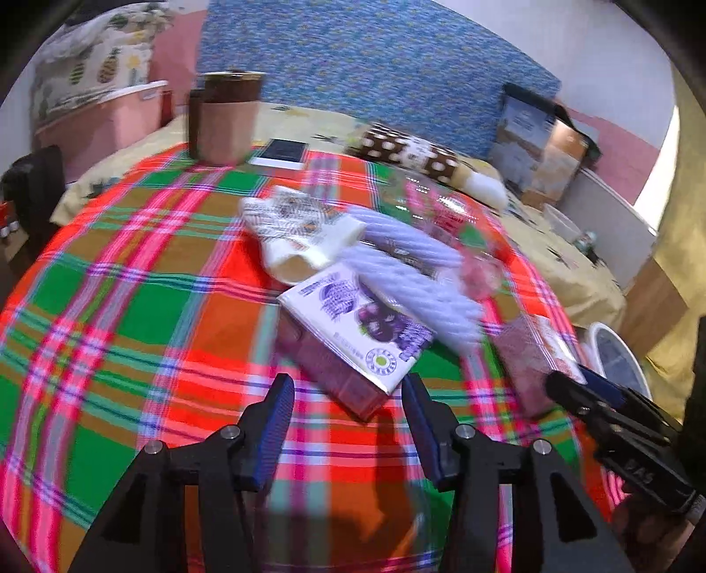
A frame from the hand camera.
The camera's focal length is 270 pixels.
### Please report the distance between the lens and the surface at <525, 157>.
949 millimetres.

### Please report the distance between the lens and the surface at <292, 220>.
201 millimetres.

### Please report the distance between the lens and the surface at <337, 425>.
130 millimetres.

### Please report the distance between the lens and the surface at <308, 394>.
138 millimetres.

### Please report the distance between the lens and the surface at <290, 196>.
202 millimetres.

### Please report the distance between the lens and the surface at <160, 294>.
150 millimetres.

